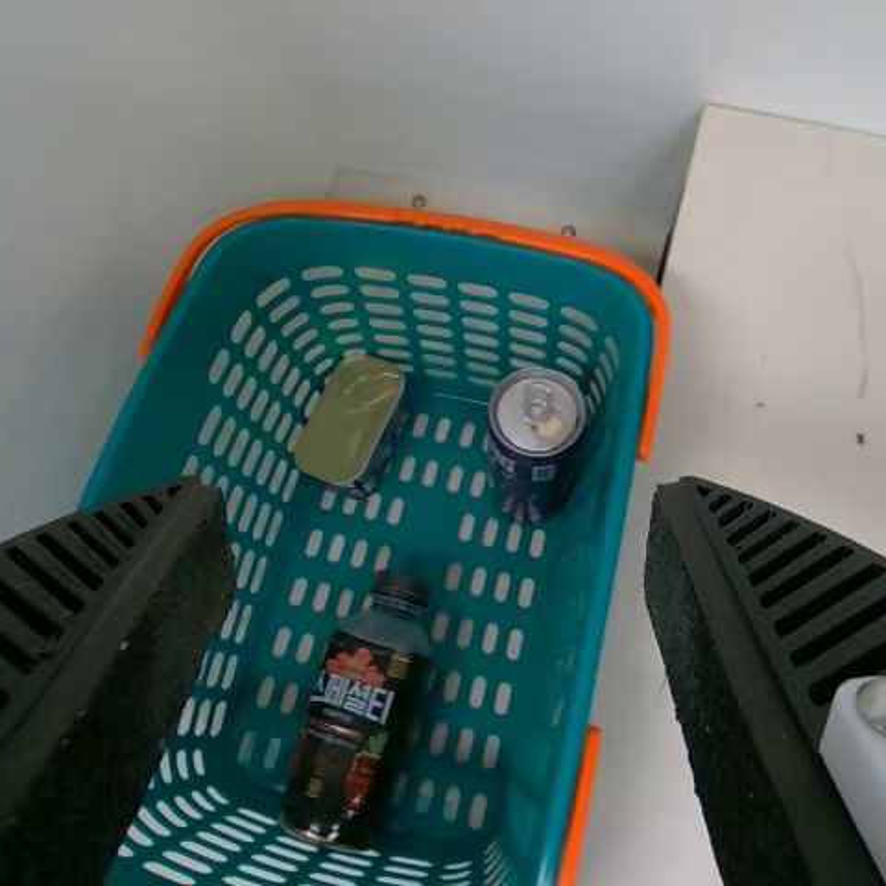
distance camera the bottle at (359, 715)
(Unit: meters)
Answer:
~0.428 m
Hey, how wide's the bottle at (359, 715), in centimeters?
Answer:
~6.2 cm
